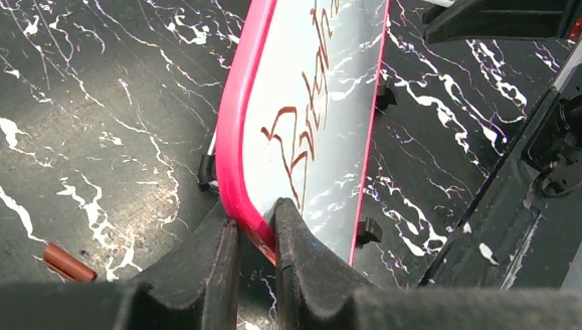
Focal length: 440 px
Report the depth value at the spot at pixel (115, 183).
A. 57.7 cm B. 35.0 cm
B
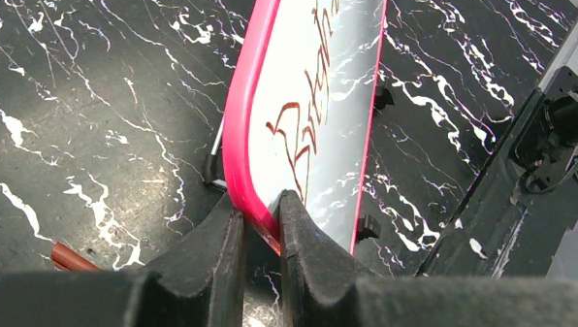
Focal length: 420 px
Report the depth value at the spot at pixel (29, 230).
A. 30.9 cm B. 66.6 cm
A
